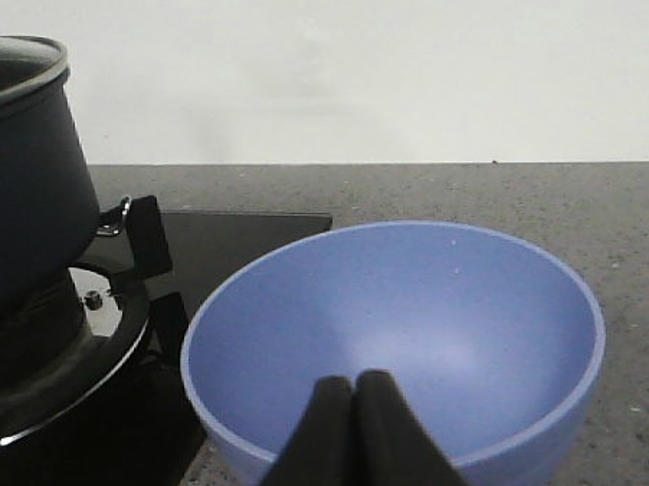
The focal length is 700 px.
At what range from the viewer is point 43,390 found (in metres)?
0.343

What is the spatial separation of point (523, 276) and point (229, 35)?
0.367 meters

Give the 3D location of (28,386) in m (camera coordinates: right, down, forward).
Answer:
(-0.141, 0.068, 0.345)

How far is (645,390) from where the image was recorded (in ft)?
1.004

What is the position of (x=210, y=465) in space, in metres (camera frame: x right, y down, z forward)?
(-0.048, 0.095, 0.305)

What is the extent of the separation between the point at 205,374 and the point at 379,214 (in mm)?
260

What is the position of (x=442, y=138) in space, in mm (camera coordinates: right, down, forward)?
(95, -84, 562)

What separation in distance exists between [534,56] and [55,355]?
377 mm

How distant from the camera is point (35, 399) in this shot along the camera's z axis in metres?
0.339

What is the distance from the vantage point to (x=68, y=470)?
1.015 feet

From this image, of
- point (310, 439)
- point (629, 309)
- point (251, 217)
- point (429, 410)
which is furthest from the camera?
point (251, 217)

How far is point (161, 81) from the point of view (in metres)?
0.601

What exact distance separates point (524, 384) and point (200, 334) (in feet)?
0.434

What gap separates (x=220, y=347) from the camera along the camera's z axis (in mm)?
271

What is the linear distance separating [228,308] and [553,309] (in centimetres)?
12.9

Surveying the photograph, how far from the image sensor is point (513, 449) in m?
0.189

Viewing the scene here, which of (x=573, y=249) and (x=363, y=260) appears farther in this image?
(x=573, y=249)

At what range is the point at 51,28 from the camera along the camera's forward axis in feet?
1.984

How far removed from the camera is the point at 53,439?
328mm

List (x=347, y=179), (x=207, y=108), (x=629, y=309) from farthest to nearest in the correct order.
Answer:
(x=207, y=108), (x=347, y=179), (x=629, y=309)

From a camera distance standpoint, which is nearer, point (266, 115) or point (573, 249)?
point (573, 249)

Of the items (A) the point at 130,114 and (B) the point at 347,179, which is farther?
(A) the point at 130,114

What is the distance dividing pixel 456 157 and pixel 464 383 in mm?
297
